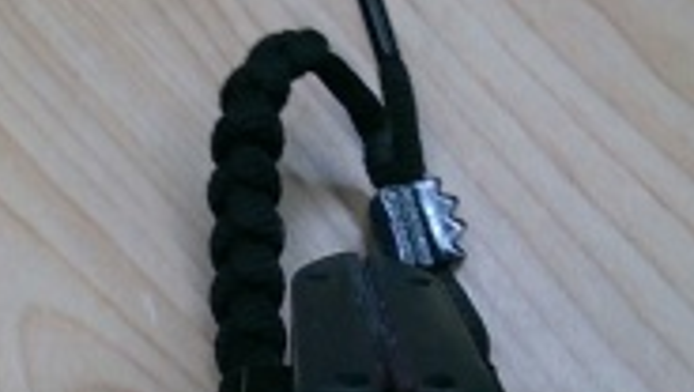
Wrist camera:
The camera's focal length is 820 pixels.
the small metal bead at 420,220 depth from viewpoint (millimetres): 114
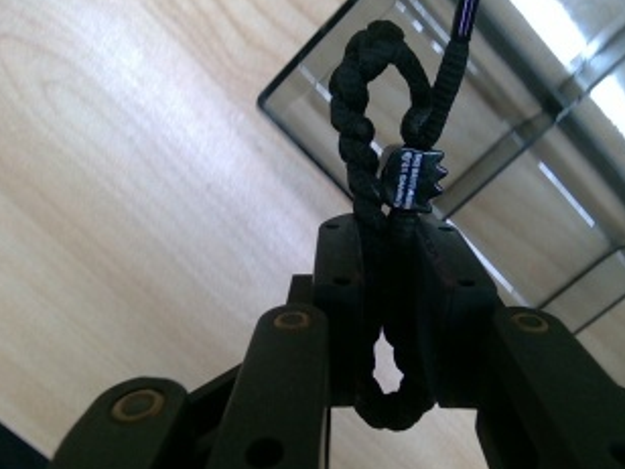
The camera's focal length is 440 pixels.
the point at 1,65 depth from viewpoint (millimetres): 168
